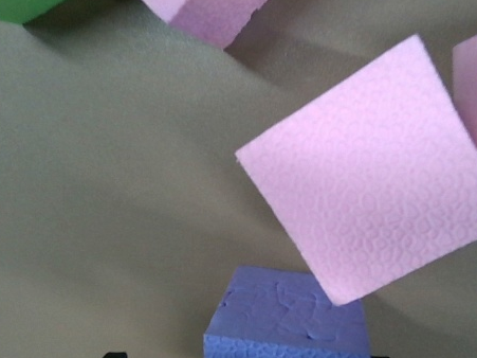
Q: Sorting the blue block at 287,354 and the pale pink block at 373,177 by pixel row counted from the top, largest first, which ends up first in the list: the blue block at 287,354 or the pale pink block at 373,177?
A: the blue block
Q: Scrolling through this picture from its lower end, which of the pale pink block at 373,177 or the blue block at 287,354 do you come across first?
A: the blue block
Q: Viewed in portrait after an anticlockwise quarter-turn, does the pale pink block at 373,177 lie toward the top or bottom?
A: top
Q: Suppose the pale pink block at 373,177 and the blue block at 287,354 trade spots. Would the pale pink block at 373,177 then be the one farther right in the image?
A: no
